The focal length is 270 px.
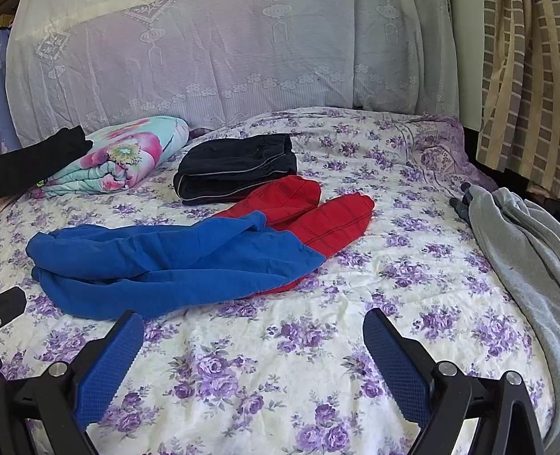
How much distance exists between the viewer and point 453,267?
13.86 inches

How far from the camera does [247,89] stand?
2.784 feet

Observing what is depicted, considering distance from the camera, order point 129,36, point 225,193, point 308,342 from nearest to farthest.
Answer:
point 308,342 < point 225,193 < point 129,36

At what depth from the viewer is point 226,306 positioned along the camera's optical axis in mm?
288

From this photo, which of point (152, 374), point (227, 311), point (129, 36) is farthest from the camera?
point (129, 36)

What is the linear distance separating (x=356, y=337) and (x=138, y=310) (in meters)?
0.23

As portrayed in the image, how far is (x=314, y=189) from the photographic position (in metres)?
0.51

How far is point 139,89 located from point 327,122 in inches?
26.90

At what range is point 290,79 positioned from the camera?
2.673 ft

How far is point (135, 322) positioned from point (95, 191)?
646 millimetres

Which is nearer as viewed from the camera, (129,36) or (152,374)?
(152,374)

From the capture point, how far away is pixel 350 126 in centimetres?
81.2

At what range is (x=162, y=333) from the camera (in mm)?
249

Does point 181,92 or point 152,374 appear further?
point 181,92

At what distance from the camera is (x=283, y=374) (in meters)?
0.21

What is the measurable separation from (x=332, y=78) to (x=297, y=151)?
0.939 ft

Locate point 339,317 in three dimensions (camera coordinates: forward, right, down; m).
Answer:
(0.273, 0.064, 0.094)

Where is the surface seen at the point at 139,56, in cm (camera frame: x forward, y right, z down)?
(75.6, -49.1, -62.8)

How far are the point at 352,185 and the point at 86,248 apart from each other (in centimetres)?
56.6

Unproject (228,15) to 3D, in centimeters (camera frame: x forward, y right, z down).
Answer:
(72.6, -15.7, -73.5)

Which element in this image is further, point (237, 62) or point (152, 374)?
point (237, 62)

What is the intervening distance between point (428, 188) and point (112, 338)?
0.76 meters

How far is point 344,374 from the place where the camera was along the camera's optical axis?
213 millimetres
